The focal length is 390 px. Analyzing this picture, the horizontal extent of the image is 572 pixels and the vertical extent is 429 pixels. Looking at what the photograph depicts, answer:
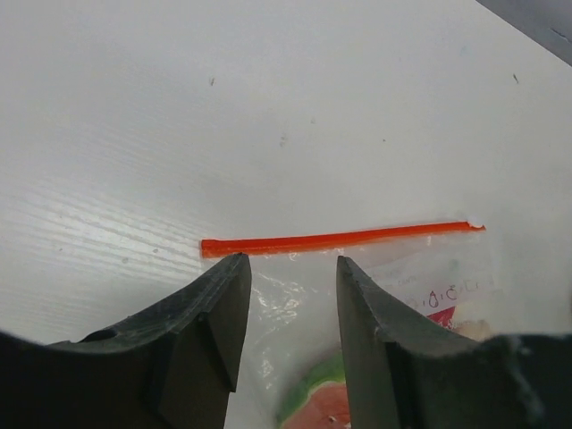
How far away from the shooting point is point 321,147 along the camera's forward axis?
1.119 ft

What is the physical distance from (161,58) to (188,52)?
0.022 meters

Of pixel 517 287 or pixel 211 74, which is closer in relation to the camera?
pixel 211 74

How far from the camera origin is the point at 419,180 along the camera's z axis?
376 mm

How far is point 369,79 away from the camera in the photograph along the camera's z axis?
1.223 feet

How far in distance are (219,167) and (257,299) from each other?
0.107 meters

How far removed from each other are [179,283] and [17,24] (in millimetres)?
207

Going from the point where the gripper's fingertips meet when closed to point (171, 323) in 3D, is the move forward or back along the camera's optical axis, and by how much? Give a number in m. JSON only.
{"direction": "back", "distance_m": 0.067}

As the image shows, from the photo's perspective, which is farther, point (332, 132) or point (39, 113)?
point (332, 132)

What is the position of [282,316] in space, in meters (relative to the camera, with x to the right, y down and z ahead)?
(-0.002, 0.080, 0.304)

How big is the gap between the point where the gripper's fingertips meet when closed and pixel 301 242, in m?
0.171

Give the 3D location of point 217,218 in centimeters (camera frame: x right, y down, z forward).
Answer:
(-5.2, 0.3, 29.8)

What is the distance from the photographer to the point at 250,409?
0.931ft

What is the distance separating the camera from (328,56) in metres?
0.359

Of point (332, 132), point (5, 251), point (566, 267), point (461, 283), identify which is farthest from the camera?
point (566, 267)

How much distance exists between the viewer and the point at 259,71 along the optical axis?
0.331 meters

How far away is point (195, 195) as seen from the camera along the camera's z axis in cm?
29.5

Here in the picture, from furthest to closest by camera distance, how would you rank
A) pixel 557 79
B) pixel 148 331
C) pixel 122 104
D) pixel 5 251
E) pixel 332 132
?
pixel 557 79
pixel 332 132
pixel 122 104
pixel 5 251
pixel 148 331

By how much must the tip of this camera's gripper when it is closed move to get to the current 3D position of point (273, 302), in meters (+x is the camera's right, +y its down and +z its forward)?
(-0.011, 0.051, 0.154)

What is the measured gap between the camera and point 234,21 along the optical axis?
329mm

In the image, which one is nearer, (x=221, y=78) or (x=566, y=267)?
(x=221, y=78)

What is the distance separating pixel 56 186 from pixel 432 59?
372 millimetres

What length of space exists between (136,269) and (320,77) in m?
0.226

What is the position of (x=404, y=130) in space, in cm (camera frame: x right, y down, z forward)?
(11.7, -8.2, 37.9)

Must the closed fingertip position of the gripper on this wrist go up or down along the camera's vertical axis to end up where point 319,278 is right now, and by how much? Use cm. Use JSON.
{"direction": "down", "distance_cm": 3.5}

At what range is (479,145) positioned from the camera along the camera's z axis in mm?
416

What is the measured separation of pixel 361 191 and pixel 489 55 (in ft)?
0.844
